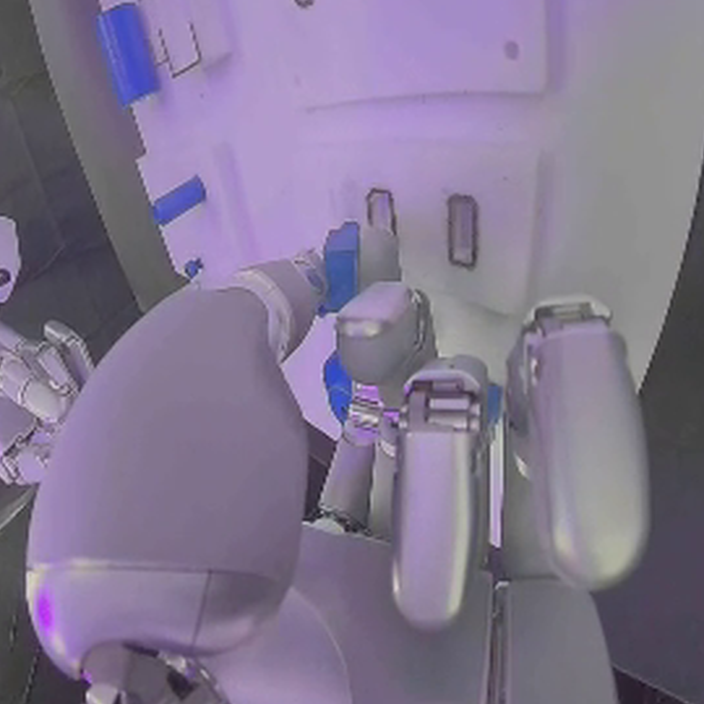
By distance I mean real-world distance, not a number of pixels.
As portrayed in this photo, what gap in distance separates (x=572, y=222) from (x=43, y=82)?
1.20 meters

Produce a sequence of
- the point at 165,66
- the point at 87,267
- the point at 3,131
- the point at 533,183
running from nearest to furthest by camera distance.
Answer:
the point at 533,183 → the point at 165,66 → the point at 3,131 → the point at 87,267

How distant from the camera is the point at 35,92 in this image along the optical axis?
61.5cm

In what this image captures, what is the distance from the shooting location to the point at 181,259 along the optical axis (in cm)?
30.7

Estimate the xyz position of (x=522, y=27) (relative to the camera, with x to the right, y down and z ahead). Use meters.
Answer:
(0.051, -0.072, 0.078)

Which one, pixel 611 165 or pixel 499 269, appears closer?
pixel 611 165

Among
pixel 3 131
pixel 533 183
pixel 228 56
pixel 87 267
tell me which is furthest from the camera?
pixel 87 267

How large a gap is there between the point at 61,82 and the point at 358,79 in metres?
0.59

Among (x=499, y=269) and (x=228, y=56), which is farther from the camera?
(x=228, y=56)

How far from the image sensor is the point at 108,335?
1090 millimetres

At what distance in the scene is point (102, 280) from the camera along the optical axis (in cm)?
102.0

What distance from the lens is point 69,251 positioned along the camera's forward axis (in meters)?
0.87

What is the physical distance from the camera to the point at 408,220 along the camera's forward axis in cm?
14.0

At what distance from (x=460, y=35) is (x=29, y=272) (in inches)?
47.86

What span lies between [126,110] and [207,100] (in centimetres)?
18.2

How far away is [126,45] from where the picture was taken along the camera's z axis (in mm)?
177

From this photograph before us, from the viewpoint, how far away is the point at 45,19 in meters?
0.31

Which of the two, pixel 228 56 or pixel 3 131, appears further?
pixel 3 131

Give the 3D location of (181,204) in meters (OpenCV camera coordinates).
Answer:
(-0.114, -0.080, 0.210)

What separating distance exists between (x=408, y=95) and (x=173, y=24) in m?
0.14

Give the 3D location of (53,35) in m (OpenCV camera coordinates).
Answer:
(-0.433, -0.379, 0.316)

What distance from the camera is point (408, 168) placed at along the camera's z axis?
0.422 feet

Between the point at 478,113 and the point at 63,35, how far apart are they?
1.772 feet
